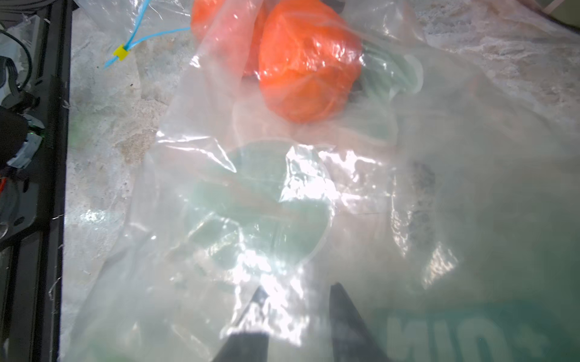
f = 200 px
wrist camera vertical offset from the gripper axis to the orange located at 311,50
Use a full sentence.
In the end effector's frame, the orange located at 311,50's up/down displacement from the approach line is 10 cm up.
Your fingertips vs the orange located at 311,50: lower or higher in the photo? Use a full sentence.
In the photo, the fingertips appear lower than the orange located at 311,50.
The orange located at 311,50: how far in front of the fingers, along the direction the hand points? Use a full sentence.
Along where the gripper points, the separation between its tips and the orange located at 311,50 is 8 cm.
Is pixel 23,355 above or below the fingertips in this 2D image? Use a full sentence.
Pixel 23,355 appears below the fingertips in the 2D image.
